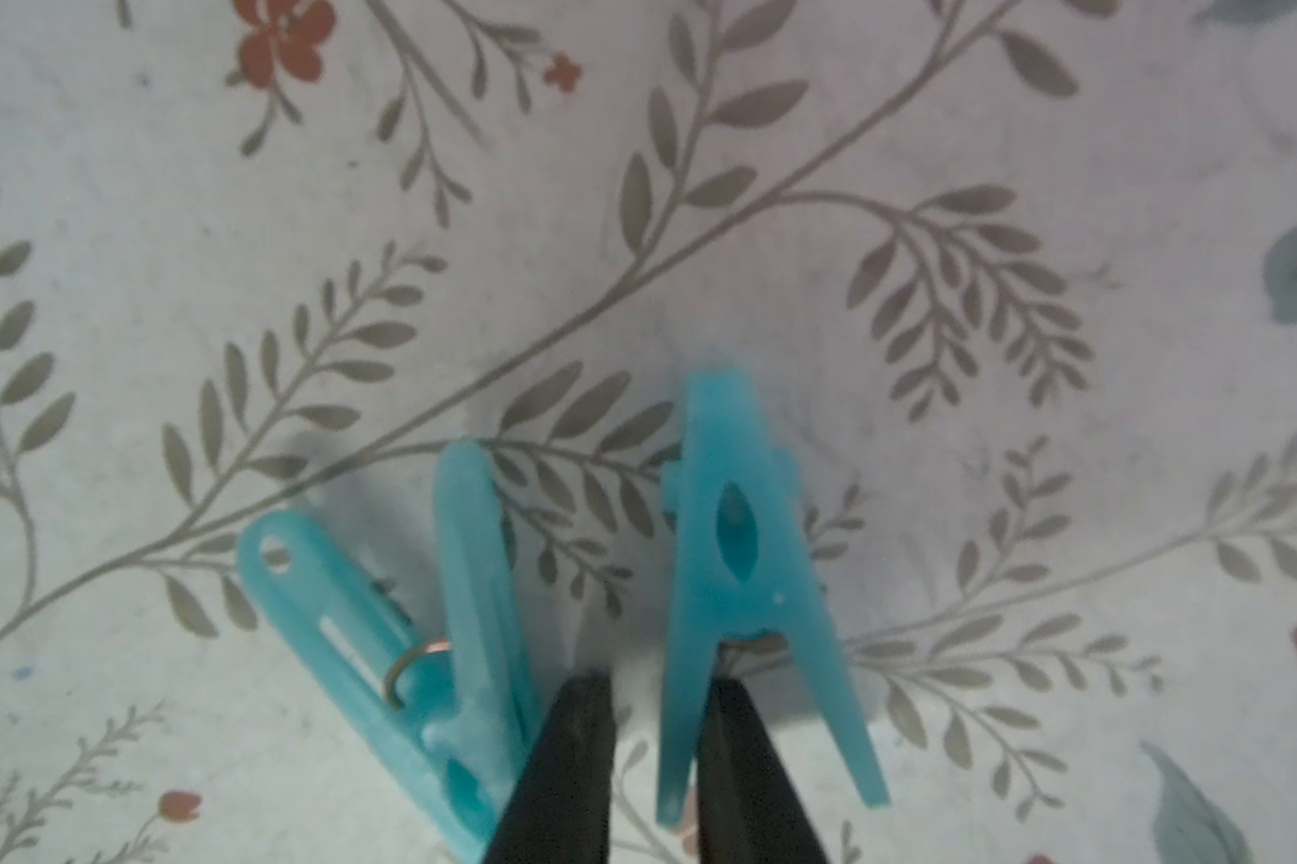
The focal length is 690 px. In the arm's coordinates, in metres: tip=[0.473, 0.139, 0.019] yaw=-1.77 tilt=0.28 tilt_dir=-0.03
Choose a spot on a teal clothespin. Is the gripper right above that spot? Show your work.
Teal clothespin: at (728, 568)
Where the gripper would land: (654, 724)
Error right in the image ~ 0.010 m
Error up in the image ~ 0.023 m
Image right, in the arm's axes = (cos(yaw), sin(yaw)) = (cos(-1.77), sin(-1.77)) = (-0.198, -0.980)
Image up, in the arm's axes = (-sin(yaw), cos(yaw)) = (0.980, -0.198)
Move = error right * image right + error up * image up = 0.010 * (-0.198, -0.980) + 0.023 * (0.980, -0.198) = (0.021, -0.014) m
New position = tip + move = (0.473, 0.139) + (0.021, -0.014) = (0.494, 0.125) m
Distance to move = sqrt(0.021**2 + (-0.014)**2) = 0.025 m
Lined up (within 0.02 m)? 0.025 >= 0.02, so no
